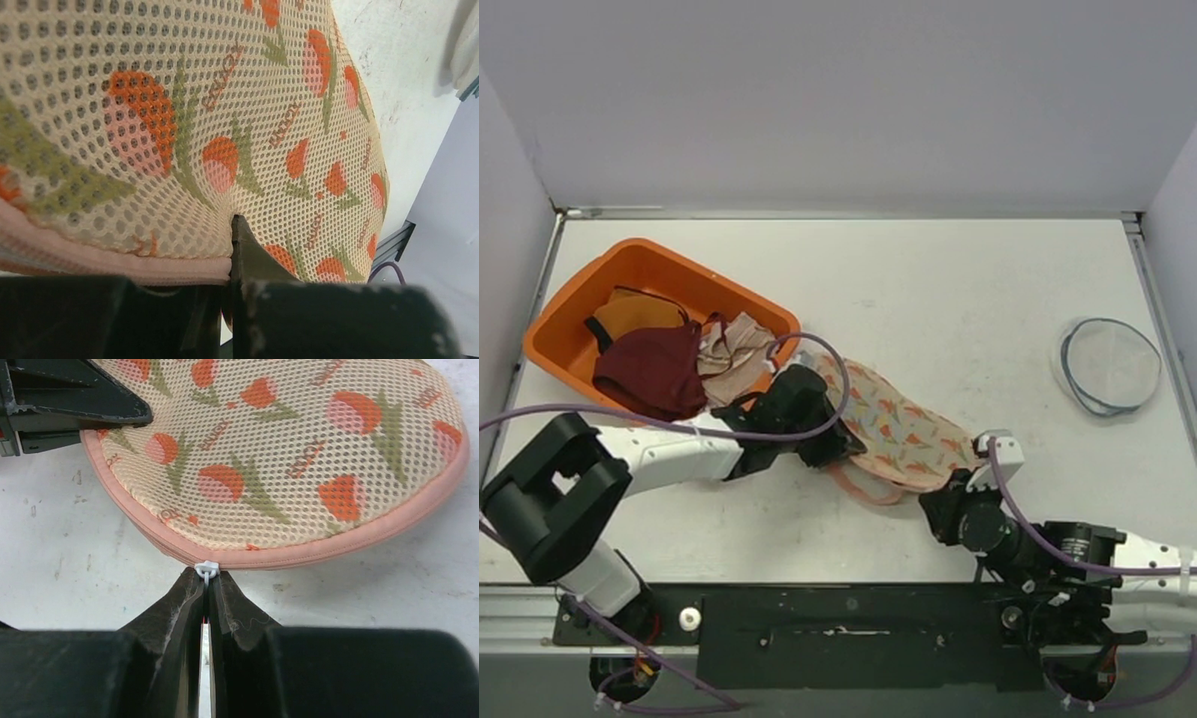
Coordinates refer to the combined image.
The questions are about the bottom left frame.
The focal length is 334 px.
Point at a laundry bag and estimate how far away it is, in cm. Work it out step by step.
Location: (288, 465)
Endpoints: (89, 460), (468, 460)
Size in the image = 468 - 89 = 379 px
Physical size ≈ 18.2 cm
Depth = focal length × physical size / size in the image = 334 × 18.2 / 379 = 16.0 cm
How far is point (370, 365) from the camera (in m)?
0.164
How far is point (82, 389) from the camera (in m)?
0.192
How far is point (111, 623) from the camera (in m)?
0.259
